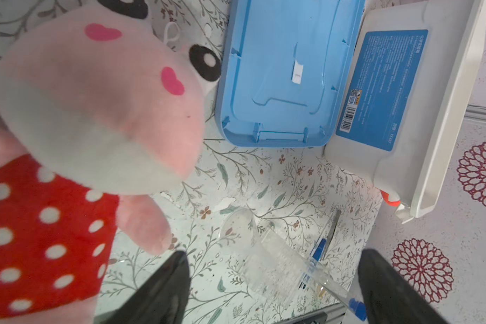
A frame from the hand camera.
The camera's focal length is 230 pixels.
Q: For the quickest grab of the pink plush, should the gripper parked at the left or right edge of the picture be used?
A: Left
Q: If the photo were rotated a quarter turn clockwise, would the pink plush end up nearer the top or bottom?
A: Top
